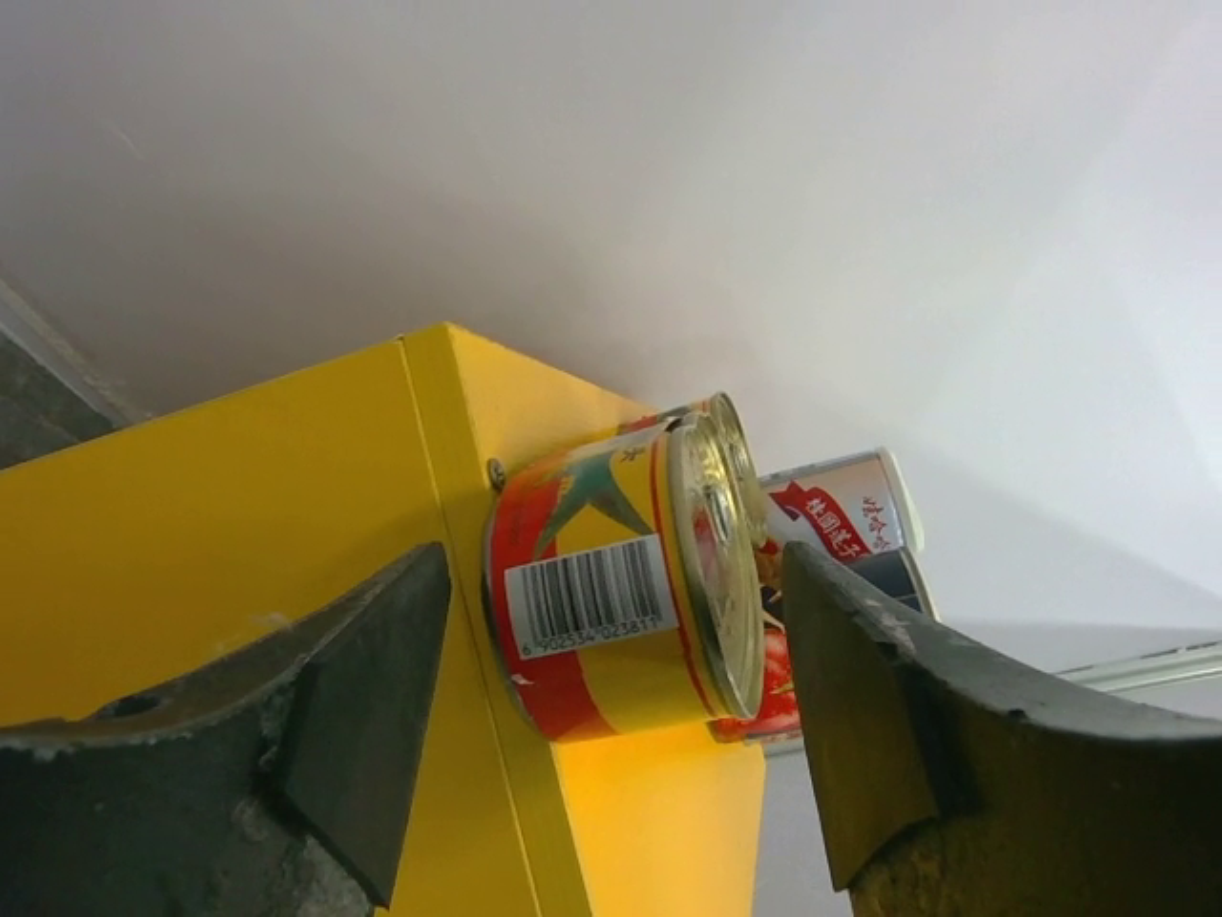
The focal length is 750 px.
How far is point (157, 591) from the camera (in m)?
0.19
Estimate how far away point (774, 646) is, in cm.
33.1
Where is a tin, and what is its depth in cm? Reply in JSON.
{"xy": [625, 619], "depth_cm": 14.5}
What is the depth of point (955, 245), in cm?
43.8
